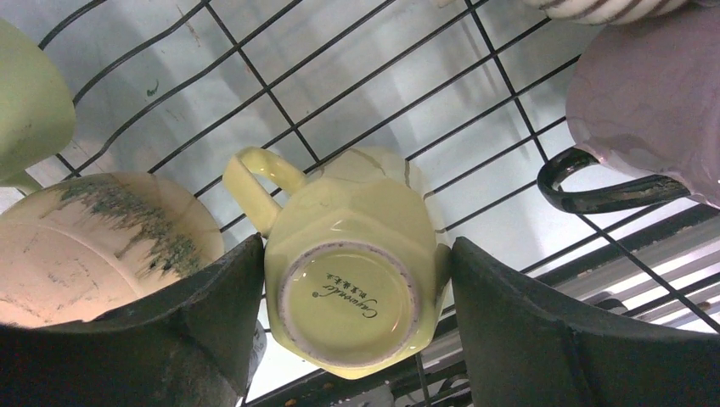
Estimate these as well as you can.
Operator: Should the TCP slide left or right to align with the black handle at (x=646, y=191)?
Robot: right
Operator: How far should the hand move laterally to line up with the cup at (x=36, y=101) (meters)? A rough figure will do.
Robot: 0.16 m to the left
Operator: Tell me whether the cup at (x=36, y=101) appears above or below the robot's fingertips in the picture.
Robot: above
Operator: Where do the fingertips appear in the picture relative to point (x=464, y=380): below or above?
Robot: above
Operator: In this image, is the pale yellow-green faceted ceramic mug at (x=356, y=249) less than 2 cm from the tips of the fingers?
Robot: no
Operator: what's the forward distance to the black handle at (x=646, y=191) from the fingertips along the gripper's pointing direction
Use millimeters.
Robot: 14 mm
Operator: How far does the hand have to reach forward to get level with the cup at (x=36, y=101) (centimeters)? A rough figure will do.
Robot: 7 cm
